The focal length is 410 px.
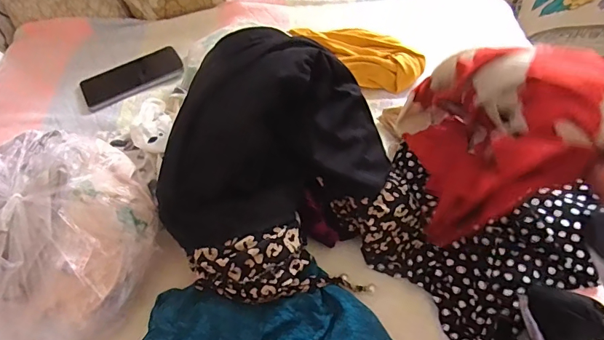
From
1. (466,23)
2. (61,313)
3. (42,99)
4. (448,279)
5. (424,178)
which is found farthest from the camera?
(466,23)

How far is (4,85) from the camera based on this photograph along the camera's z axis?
646 mm

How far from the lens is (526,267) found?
1.498 feet

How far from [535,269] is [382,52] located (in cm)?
36.1

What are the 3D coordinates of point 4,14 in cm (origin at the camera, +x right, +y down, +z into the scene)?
(-58.0, -30.1, 76.9)

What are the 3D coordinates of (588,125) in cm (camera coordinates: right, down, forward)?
(21.8, -3.4, 33.4)

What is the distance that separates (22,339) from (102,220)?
142 millimetres

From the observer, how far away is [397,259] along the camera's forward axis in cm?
45.5

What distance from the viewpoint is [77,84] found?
65.1 centimetres

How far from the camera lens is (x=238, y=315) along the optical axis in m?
0.401

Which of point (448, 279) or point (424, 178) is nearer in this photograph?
point (448, 279)

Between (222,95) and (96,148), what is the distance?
0.566 ft

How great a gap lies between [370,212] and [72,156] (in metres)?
0.314

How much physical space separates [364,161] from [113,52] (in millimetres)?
509

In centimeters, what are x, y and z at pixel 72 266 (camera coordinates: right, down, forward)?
(-22.2, 9.3, 38.1)

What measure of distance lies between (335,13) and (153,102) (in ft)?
1.304

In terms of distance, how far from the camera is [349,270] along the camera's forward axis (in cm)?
46.7

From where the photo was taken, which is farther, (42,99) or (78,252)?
(42,99)

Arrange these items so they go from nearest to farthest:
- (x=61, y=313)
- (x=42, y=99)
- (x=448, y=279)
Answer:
(x=61, y=313), (x=448, y=279), (x=42, y=99)

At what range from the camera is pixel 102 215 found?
0.400 metres

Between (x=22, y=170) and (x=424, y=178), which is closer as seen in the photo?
(x=22, y=170)

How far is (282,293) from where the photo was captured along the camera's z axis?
1.356ft

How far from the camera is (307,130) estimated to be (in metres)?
0.427
